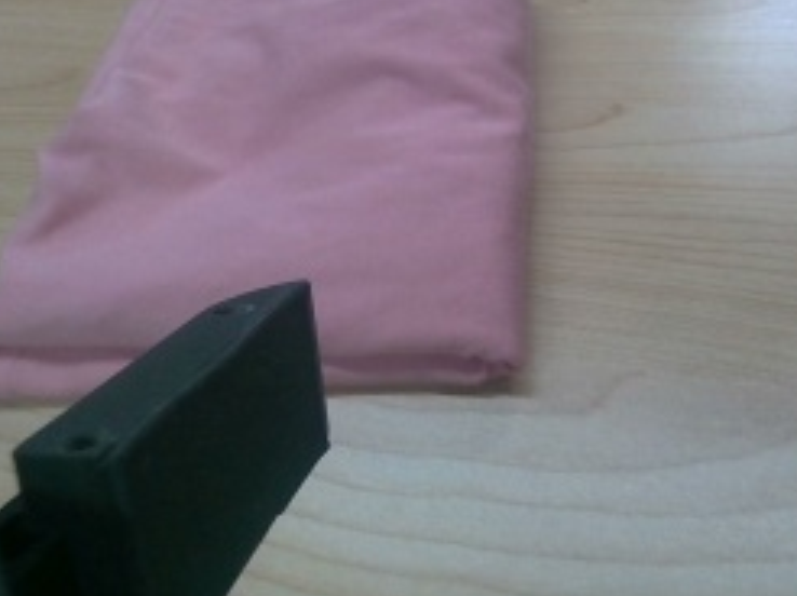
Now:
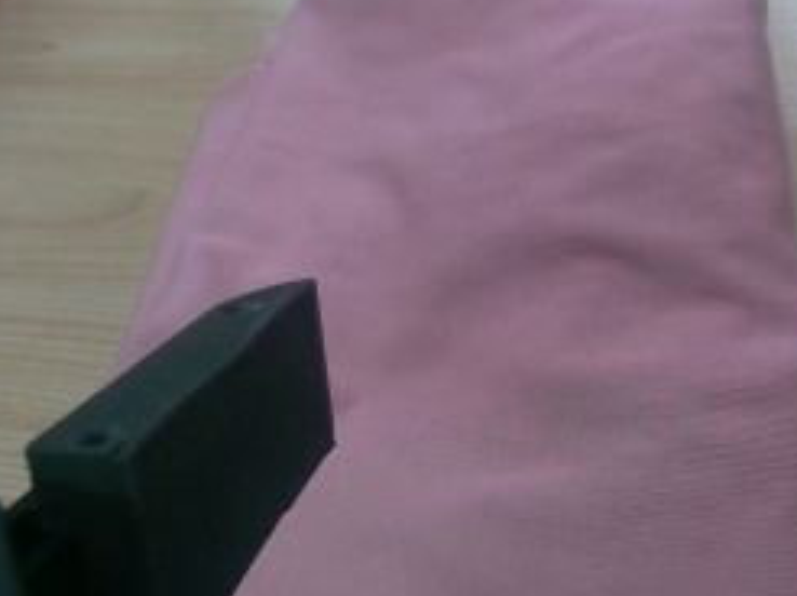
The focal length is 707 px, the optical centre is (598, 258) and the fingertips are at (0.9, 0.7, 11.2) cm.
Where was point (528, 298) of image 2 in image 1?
[343, 102]
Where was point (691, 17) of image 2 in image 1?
out of view
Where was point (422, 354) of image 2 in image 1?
[271, 142]
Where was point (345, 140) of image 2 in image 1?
[230, 18]
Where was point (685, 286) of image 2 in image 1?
[440, 93]
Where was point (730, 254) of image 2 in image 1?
[470, 74]
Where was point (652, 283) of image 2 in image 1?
[421, 91]
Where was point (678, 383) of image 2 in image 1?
[427, 141]
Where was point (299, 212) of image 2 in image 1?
[195, 61]
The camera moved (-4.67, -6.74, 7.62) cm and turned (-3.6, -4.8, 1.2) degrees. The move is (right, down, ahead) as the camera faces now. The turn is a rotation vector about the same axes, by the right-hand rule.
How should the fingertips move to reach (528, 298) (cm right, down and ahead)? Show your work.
Match in image 1: (343, 102)
Lens distortion: small
With the camera's turn undone = (343, 102) rotated by (3.6, 4.8, -1.2) degrees = (401, 64)
Parallax in y = 64 - 298 = -234 px
Pixels from centre = 64 - 258 = -194 px
Depth = (focal length * move down - pixels from centre * move ahead) / parallax = (707 * (-6.74) - (-194) * 7.62) / (-234) = (-4765.18 - (-1478.28)) / (-234) = -3286.9 / (-234) = 14.0 cm
Right of the camera = (x - centre x) * depth / focal length = (528 - 598) * 14.0 / 707 = -1.4 cm
Down from the camera = (y - centre y) * depth / focal length = (298 - 258) * 14.0 / 707 = 0.8 cm
From the fingertips = (right, down, depth) - fingertips = (-1.4, 0.8, 14.0) - (0.9, 0.7, 11.2) = (-2.3, 0.1, 2.8) cm
Is that point where the fingertips would close? no
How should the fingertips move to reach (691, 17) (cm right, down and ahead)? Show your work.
Match in image 1: out of view, so can't triangulate
Estimated depth ≈ 15.1 cm
Right of the camera = (x - centre x) * depth / focal length = (691 - 598) * 15.1 / 707 = 2.0 cm
Down from the camera = (y - centre y) * depth / focal length = (17 - 258) * 15.1 / 707 = -5.1 cm
From the fingertips = (right, down, depth) - fingertips = (2.0, -5.1, 15.1) - (0.9, 0.7, 11.2) = (1.1, -5.8, 3.9) cm
Is that point where the fingertips would close? no
